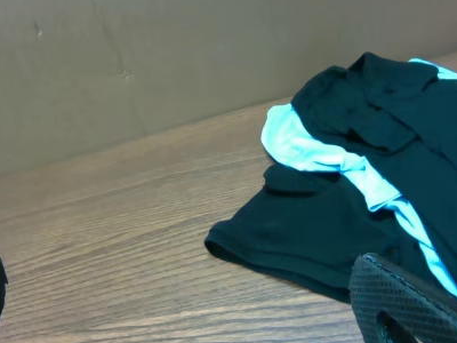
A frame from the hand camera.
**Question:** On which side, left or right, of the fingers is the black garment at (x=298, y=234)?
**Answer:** right

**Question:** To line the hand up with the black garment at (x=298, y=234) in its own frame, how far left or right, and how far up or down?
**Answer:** right: 10.7 cm, down: 14.6 cm

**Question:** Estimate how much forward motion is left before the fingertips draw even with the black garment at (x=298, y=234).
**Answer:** roughly 19.3 cm

